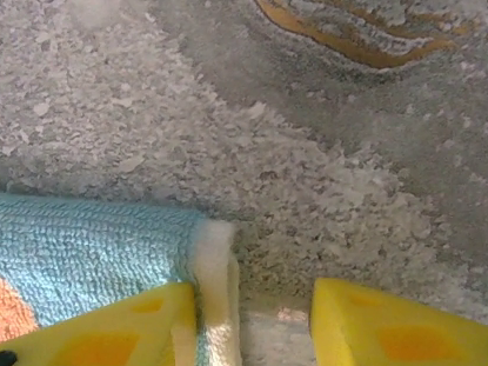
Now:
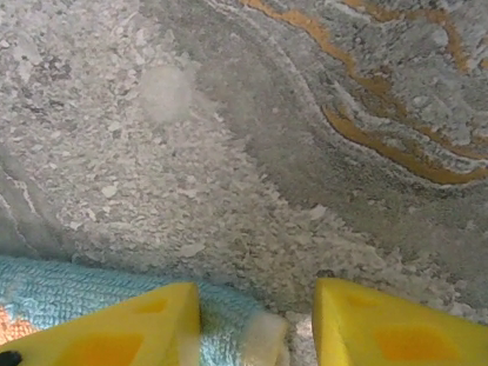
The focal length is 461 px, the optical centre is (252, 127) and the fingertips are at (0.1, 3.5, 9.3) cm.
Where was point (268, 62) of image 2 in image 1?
out of view
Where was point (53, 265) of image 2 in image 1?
out of view
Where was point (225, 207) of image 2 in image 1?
[162, 114]
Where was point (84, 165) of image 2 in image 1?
[13, 83]
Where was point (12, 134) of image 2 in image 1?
out of view
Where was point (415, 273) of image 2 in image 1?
[358, 166]
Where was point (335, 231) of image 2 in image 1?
[276, 128]
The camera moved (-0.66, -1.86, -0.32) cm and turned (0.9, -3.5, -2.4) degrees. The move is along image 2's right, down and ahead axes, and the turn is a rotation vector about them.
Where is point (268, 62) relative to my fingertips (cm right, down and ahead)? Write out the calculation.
Same point in image 1: out of view, so can't triangulate
Estimated depth: about 8.9 cm
Right of the camera = (x - centre x) * depth / focal length = (268 - 252) * 8.9 / 461 = 0.3 cm
Down from the camera = (y - centre y) * depth / focal length = (62 - 127) * 8.9 / 461 = -1.3 cm
From the fingertips = (right, down, depth) - fingertips = (0.3, -1.3, 8.9) - (0.1, 3.5, 9.3) = (0.2, -4.8, -0.4) cm
Between the fingers? no
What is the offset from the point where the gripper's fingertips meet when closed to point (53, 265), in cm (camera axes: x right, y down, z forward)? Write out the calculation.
Same point in image 1: out of view, so can't triangulate
Estimated depth: about 10.9 cm
Right of the camera = (x - centre x) * depth / focal length = (53 - 252) * 10.9 / 461 = -4.7 cm
Down from the camera = (y - centre y) * depth / focal length = (265 - 127) * 10.9 / 461 = 3.3 cm
From the fingertips = (right, down, depth) - fingertips = (-4.7, 3.3, 10.9) - (0.1, 3.5, 9.3) = (-4.8, -0.2, 1.6) cm
Between the fingers? no
